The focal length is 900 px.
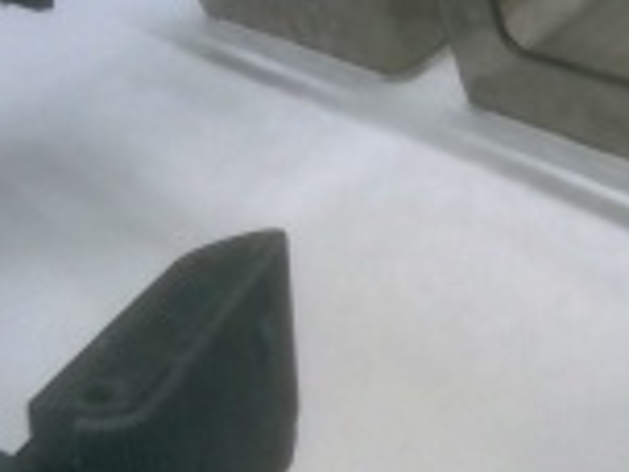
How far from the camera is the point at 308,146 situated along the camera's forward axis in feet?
1.096

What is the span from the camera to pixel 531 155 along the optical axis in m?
0.285

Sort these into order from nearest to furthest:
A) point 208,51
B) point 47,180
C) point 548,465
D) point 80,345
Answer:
point 548,465 → point 80,345 → point 47,180 → point 208,51

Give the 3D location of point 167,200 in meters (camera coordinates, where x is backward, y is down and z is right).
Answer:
(-0.338, -0.013, -0.050)

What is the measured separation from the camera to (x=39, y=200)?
368mm

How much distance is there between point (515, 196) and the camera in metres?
0.273

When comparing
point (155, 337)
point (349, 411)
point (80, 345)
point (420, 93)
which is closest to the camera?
point (155, 337)

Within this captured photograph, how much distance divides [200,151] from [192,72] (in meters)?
0.065

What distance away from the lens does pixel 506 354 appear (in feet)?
0.749

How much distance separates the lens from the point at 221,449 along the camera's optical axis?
0.079m

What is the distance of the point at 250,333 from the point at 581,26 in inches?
10.87

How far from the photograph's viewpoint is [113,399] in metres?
0.070

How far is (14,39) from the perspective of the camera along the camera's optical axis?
49.8 centimetres

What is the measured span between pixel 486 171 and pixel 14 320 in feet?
0.518

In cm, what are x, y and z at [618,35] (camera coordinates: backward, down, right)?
(-31.3, -7.4, 11.0)

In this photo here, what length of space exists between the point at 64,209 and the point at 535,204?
18.0cm

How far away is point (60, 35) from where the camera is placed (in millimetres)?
486

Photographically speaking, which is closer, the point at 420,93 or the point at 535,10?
the point at 535,10

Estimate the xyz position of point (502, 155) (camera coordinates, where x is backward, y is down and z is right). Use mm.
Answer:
(-290, -27, 62)

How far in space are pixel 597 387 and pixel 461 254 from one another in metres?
0.066

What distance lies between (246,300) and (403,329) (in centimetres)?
16.8

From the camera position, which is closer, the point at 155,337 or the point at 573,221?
the point at 155,337

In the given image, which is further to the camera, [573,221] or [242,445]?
[573,221]
